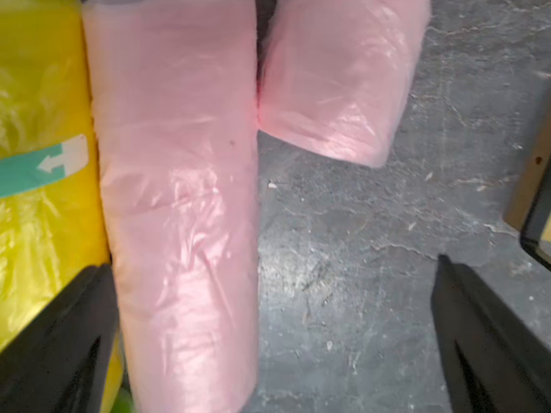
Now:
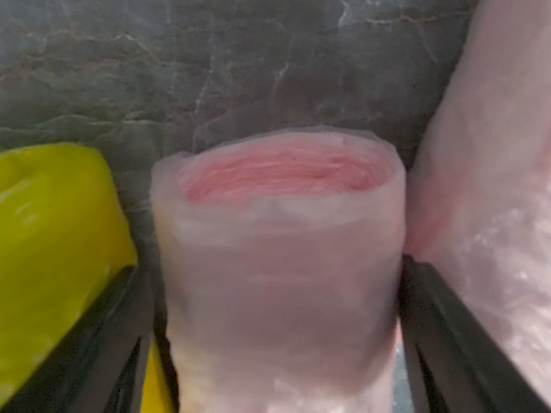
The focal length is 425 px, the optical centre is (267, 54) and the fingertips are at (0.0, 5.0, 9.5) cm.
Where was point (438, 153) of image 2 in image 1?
out of view
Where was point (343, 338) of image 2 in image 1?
[207, 78]
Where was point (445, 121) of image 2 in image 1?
out of view
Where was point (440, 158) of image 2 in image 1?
out of view
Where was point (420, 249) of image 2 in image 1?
[270, 58]
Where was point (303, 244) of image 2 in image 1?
[183, 11]
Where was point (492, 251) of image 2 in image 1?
[307, 35]
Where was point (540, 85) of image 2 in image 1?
out of view
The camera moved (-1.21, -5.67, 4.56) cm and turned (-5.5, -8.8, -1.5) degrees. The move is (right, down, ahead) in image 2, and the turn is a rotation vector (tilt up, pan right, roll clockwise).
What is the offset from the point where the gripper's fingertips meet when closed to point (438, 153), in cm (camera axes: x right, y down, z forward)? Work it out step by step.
In image 1: out of view, so can't triangulate
Depth ~ 10.4 cm
Right of the camera = (x - centre x) * depth / focal length = (438 - 267) * 10.4 / 425 = 4.2 cm
Down from the camera = (y - centre y) * depth / focal length = (153 - 54) * 10.4 / 425 = 2.4 cm
From the fingertips = (right, down, depth) - fingertips = (4.2, 2.4, 10.4) - (0.0, 5.0, 9.5) = (4.2, -2.6, 0.9) cm
If I closed now, would that point be between the fingertips? no
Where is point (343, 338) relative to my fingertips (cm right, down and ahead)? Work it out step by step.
In image 1: (207, 78)
Lens distortion: small
Without the rotation = (207, 78) rotated by (5.5, 8.8, 1.5) degrees = (273, 36)
Disparity in y = 36 - 338 = -302 px
Pixels from centre = 36 - 54 = -18 px
Depth = (focal length * move down - pixels from centre * move ahead) / disparity = (425 * (-5.67) - (-18) * 4.56) / (-302) = (-2409.75 - (-82.08)) / (-302) = -2327.67 / (-302) = 7.7 cm
Right of the camera ~ 1.4 cm
Down from the camera ~ 4.9 cm
From the fingertips = (right, down, depth) - fingertips = (1.4, 4.9, 7.7) - (0.0, 5.0, 9.5) = (1.4, -0.1, -1.8) cm
If I closed now, would that point be between the fingertips? yes
